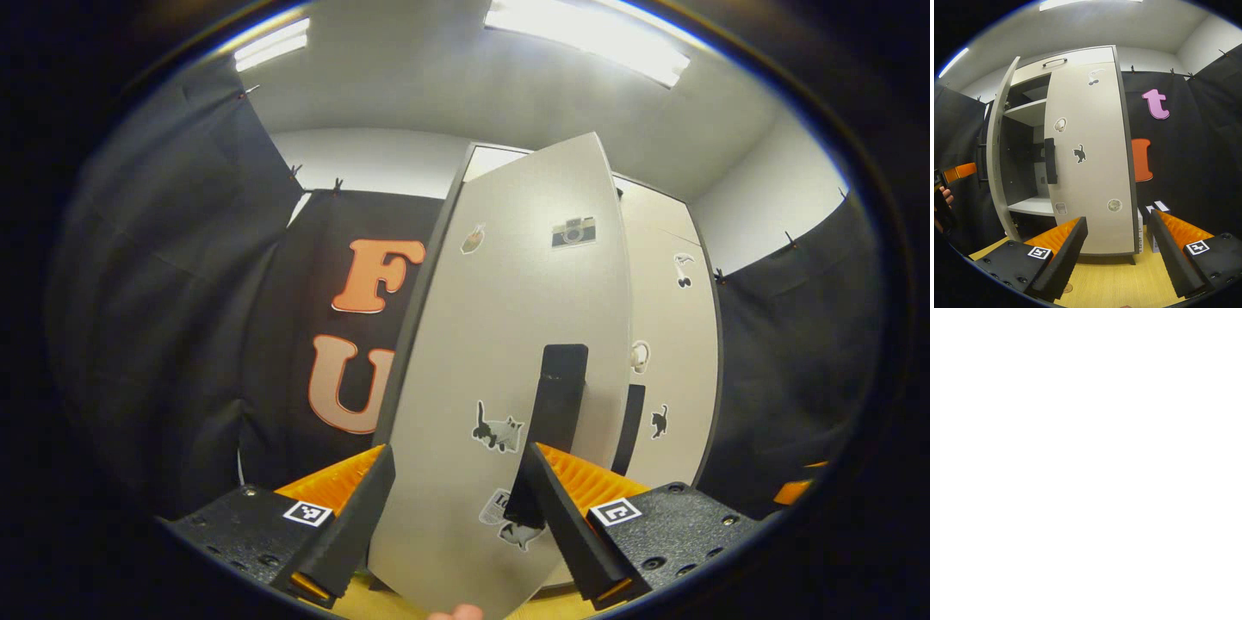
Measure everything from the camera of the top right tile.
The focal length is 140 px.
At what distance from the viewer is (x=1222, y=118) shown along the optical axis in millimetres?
563

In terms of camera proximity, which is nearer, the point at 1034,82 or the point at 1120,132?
the point at 1120,132

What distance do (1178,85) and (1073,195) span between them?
121.7 centimetres

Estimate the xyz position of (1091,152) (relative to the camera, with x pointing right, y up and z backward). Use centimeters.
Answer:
(0.9, 0.6, -39.5)

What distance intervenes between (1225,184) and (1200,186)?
20.2 cm

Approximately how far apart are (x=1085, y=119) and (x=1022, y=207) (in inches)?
19.34

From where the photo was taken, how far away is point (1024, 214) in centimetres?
58.0

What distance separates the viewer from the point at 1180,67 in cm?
92.6

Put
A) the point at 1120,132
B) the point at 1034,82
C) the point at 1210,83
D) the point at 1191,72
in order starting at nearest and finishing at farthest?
the point at 1120,132, the point at 1034,82, the point at 1210,83, the point at 1191,72

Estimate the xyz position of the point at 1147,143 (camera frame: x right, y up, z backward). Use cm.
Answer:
(39.4, 8.1, -83.9)

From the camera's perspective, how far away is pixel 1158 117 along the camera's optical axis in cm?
85.0

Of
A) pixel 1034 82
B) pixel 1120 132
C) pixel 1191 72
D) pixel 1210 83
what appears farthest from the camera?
pixel 1191 72

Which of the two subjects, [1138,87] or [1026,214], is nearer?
[1026,214]

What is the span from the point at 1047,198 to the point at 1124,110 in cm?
60.8

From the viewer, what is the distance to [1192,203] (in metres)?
0.718

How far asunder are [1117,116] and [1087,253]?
55.4 centimetres

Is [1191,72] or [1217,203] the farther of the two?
[1191,72]

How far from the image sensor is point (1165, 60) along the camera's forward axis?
3.290 ft

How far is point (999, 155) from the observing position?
1.617ft

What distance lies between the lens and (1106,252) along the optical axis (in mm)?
370

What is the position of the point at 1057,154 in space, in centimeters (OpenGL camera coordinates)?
(-9.4, 0.0, -41.3)

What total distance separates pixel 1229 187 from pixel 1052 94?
115.8 centimetres

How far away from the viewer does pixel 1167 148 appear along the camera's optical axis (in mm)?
813
